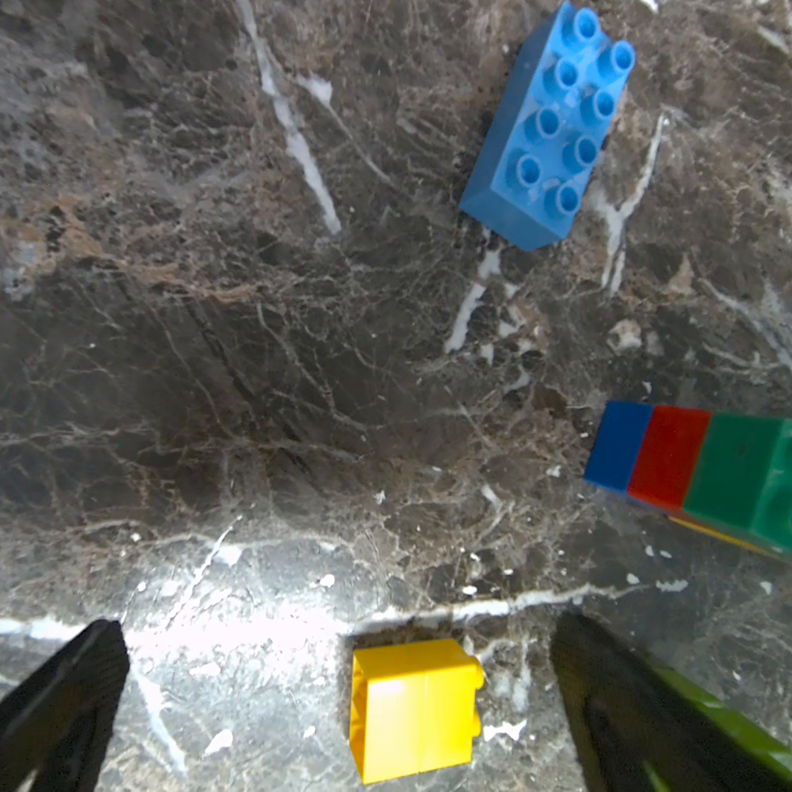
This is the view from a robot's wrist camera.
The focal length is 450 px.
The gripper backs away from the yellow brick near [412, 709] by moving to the left.
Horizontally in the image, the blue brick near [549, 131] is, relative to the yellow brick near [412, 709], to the right.
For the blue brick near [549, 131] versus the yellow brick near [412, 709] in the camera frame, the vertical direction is up.
